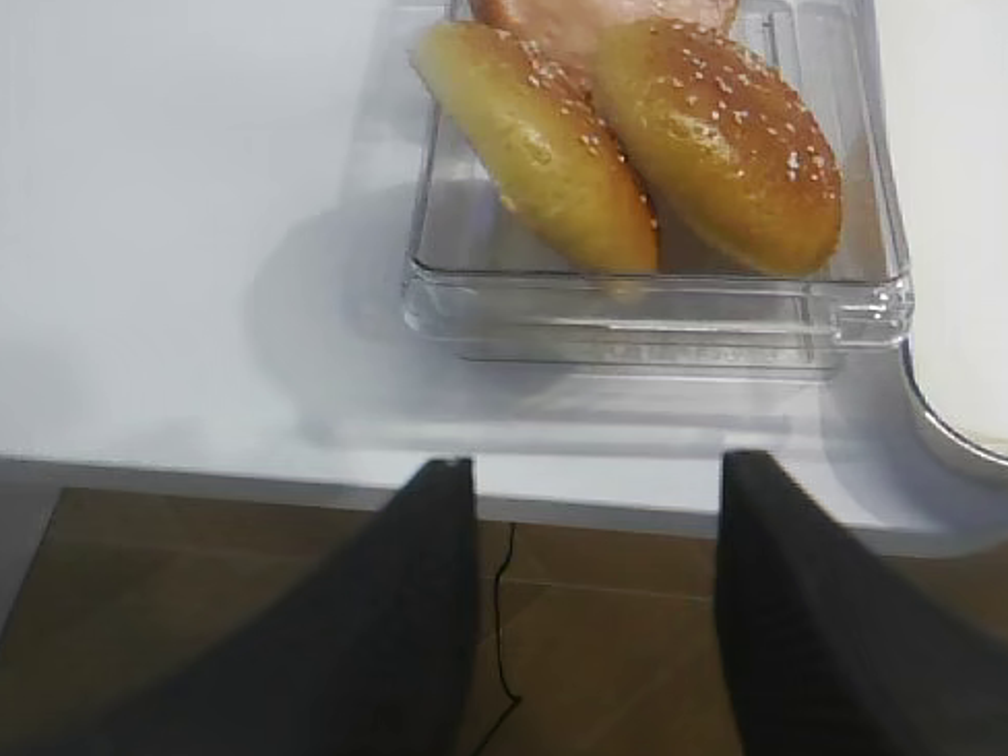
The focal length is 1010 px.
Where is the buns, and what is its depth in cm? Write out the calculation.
Position in the image: (719, 141)
Edge pixels: (614, 24), (832, 253)
Apparent size = √((832 - 614)² + (253 - 24)²) = 316 px
Physical size ≈ 9.4 cm
Distance from the camera = focal length · physical size / apparent size = 1010 · 9.4 / 316 = 30.0 cm
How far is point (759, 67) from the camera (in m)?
0.318
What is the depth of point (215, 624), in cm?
111.2
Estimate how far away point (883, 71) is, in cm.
41.1
